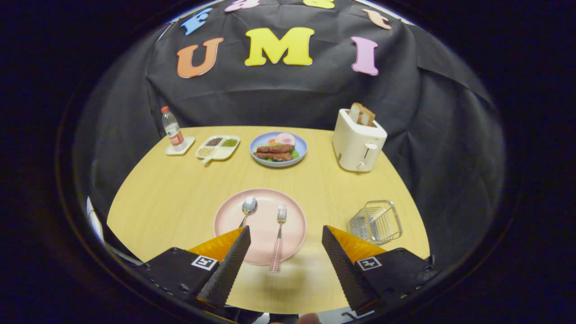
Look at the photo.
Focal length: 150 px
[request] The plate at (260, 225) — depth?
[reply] Close to 11.2 in.
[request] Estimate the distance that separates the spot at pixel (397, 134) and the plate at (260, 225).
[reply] Around 39.9 in, point to point.
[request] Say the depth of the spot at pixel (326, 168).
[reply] It's 18.3 in away.
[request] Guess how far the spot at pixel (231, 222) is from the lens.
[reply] 11.0 in.
